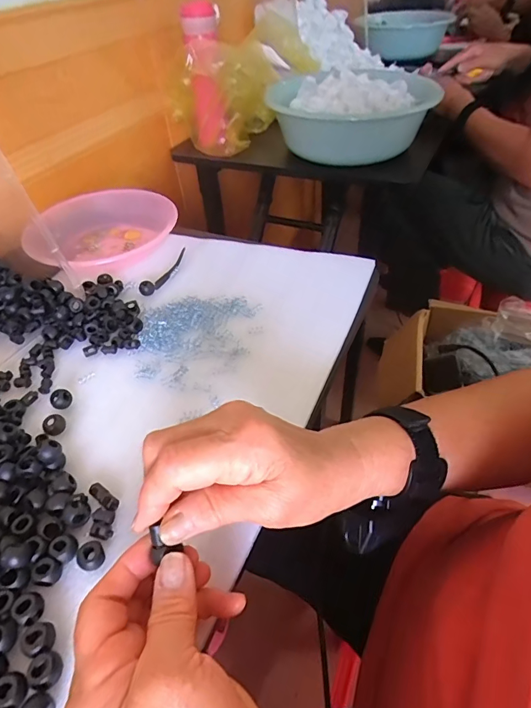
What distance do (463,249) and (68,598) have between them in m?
0.94

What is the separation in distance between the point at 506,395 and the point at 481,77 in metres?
0.93

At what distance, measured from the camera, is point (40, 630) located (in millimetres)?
245

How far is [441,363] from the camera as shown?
0.67 meters

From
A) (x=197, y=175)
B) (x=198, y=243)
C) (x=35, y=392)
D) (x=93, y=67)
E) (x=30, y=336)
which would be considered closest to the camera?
(x=35, y=392)

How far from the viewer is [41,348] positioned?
1.386ft

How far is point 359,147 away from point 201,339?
19.97 inches

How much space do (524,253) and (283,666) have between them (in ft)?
2.97

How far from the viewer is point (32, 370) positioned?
406 millimetres

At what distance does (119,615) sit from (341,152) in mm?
753

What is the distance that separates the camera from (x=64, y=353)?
0.42 metres

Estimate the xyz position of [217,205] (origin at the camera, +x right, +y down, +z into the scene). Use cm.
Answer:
(-10.2, -31.4, 89.0)

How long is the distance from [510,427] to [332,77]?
2.271ft

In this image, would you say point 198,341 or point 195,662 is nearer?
point 195,662

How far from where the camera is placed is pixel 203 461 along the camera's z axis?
0.700ft

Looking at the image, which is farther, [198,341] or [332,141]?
[332,141]

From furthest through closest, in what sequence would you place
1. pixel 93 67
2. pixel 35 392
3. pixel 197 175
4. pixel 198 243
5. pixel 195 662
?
pixel 197 175 → pixel 93 67 → pixel 198 243 → pixel 35 392 → pixel 195 662

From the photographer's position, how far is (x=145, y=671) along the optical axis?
17.7 centimetres

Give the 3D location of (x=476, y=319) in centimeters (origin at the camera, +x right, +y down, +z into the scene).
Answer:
(35.3, -5.8, 70.6)

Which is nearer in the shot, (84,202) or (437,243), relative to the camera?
(84,202)

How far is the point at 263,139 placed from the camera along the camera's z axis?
0.83 meters

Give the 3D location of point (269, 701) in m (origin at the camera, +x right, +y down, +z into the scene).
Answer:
(0.006, 0.568, 0.691)

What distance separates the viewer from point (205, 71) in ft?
2.25
